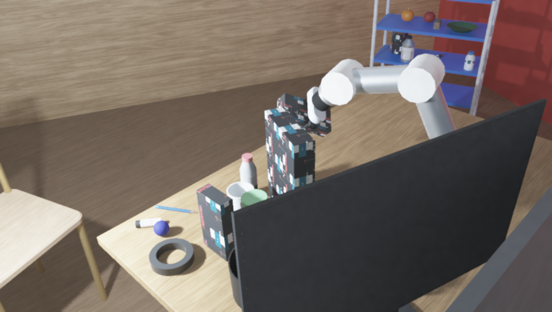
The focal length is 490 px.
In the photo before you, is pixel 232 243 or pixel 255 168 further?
pixel 255 168

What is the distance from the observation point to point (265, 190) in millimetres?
1476

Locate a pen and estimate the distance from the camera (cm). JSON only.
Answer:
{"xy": [174, 209], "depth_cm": 140.2}

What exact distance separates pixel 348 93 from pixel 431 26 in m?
1.57

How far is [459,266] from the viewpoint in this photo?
39.43 inches

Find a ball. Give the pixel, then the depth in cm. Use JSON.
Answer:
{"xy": [161, 228], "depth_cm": 129.4}

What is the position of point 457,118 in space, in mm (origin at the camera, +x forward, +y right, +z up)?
(1810, 674, 139)

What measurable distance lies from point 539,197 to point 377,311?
766mm

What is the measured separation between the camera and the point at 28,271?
87.98 inches

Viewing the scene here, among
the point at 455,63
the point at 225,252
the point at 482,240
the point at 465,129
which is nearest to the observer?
the point at 465,129

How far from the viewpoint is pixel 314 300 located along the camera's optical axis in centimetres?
80.4

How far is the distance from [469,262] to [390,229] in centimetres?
30.5

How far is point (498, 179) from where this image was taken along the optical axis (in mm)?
912

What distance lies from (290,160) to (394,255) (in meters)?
0.40

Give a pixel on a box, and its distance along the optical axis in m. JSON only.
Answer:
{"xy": [288, 152], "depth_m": 1.182}

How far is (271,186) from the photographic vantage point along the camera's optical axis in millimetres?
1397

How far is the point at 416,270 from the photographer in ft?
3.02

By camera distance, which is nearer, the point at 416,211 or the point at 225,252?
the point at 416,211

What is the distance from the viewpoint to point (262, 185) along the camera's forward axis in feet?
4.92

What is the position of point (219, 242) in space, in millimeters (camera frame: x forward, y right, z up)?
(1213, -140, -215)
